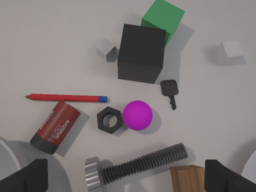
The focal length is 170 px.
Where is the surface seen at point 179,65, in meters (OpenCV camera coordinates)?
(0.083, -0.049, 0.267)

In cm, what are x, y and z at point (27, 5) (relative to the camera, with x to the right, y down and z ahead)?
(-17.5, -15.7, 28.7)

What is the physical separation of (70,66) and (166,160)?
0.630 ft

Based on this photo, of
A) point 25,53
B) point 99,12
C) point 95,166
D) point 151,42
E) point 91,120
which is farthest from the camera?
point 99,12

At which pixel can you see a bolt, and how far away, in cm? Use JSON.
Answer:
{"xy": [140, 164], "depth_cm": 19.5}

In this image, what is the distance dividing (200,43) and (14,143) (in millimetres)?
320

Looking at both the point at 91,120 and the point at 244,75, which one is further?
the point at 244,75

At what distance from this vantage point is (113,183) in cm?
21.5

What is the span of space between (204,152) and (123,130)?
0.383 feet

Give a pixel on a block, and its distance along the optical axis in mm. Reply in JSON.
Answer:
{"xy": [141, 53], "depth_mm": 207}

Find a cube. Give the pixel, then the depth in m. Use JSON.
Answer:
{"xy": [188, 178], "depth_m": 0.191}

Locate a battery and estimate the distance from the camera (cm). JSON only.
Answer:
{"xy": [55, 128], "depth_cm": 20.0}

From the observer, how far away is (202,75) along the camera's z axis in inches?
10.37

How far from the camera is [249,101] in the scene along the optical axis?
10.02 inches

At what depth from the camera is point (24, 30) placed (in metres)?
0.273

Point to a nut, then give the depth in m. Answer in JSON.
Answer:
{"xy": [107, 112], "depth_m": 0.226}

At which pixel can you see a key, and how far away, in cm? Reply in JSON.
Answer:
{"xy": [170, 91], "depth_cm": 25.0}

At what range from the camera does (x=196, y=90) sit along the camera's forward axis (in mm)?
256

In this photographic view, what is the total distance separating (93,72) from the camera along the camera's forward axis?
0.844ft

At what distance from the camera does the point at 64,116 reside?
0.671 feet

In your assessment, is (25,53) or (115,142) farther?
(25,53)

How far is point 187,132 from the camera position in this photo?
0.237m

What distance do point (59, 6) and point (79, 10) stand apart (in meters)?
0.035
